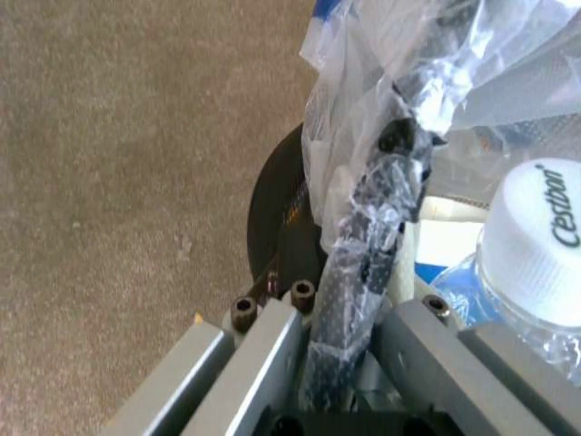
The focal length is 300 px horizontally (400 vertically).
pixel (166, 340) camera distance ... 11.9 inches
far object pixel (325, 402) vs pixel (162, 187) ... Pixel (162, 187)
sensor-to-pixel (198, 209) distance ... 13.4 inches
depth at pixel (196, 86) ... 14.6 inches
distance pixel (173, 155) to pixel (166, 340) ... 6.1 inches
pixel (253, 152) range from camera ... 14.9 inches
